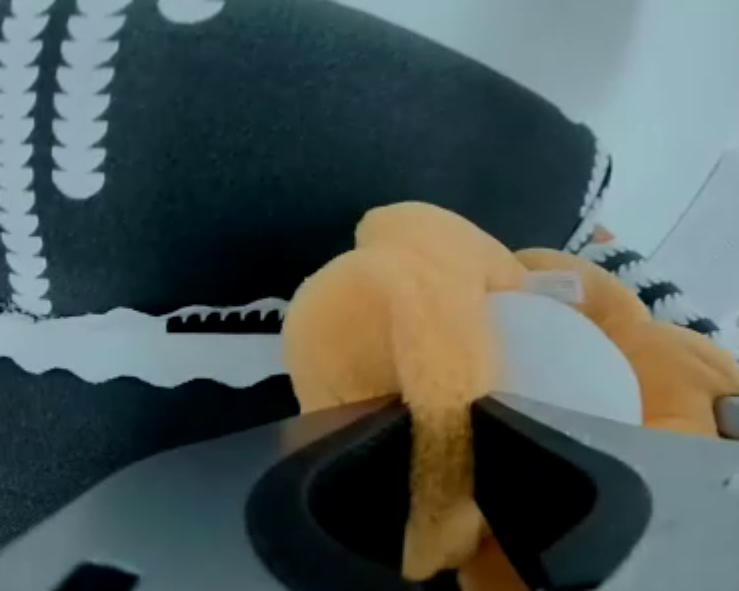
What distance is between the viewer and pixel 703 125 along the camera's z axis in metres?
0.381

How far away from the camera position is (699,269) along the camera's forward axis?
47.7 centimetres

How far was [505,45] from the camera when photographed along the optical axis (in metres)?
0.258

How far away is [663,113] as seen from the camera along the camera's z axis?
354 mm

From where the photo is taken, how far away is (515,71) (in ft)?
0.929

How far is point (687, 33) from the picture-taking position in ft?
0.733

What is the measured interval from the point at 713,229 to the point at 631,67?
502 mm

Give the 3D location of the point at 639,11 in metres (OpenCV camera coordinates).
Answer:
(0.393, -0.429, 0.210)

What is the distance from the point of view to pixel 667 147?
422 millimetres

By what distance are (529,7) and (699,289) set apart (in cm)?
78.1

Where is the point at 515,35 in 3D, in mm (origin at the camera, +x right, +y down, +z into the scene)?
(162, -312, 248)

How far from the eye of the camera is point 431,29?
23.9 centimetres

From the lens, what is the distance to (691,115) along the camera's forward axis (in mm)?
362

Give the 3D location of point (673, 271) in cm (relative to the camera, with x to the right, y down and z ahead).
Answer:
(78.9, -2.7, 54.5)

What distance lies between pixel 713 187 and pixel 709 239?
5.48 inches
